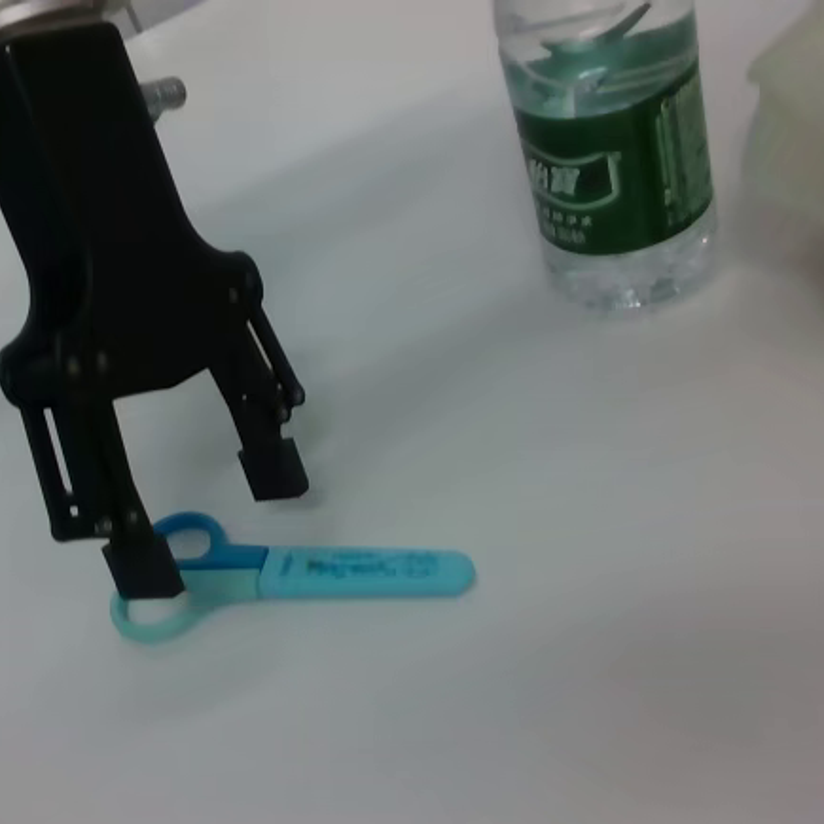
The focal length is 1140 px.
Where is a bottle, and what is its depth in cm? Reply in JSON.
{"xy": [601, 71], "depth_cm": 34.0}
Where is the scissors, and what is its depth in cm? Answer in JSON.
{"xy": [230, 573], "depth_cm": 36.8}
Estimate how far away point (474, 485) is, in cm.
37.1
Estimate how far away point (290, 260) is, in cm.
50.4
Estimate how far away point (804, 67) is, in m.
0.389
